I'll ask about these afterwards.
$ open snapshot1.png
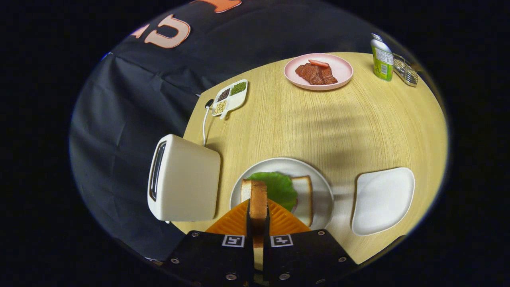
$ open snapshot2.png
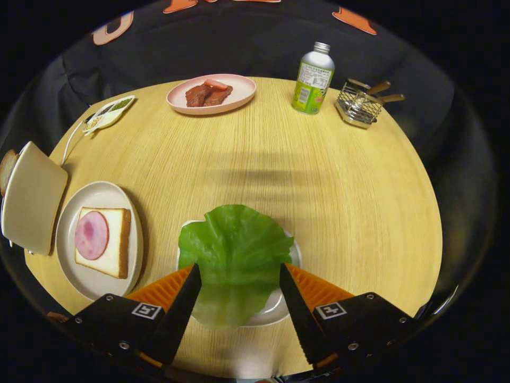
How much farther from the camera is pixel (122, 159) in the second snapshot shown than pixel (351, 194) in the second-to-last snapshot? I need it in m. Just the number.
0.076

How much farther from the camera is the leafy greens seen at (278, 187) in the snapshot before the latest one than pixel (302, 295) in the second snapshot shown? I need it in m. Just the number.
0.114

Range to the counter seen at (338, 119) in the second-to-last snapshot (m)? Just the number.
0.236

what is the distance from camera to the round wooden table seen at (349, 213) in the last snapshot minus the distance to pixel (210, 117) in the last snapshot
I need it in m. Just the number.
-0.086

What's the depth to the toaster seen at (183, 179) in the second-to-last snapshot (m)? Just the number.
0.228

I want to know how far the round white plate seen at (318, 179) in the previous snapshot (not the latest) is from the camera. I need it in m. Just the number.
0.203

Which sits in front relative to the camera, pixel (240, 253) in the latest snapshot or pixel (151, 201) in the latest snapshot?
pixel (240, 253) in the latest snapshot

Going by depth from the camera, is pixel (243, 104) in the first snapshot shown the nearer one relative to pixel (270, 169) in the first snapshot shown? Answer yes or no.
no

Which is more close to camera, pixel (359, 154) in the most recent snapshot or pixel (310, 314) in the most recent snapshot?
pixel (310, 314) in the most recent snapshot

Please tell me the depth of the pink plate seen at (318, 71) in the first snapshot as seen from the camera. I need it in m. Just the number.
0.260

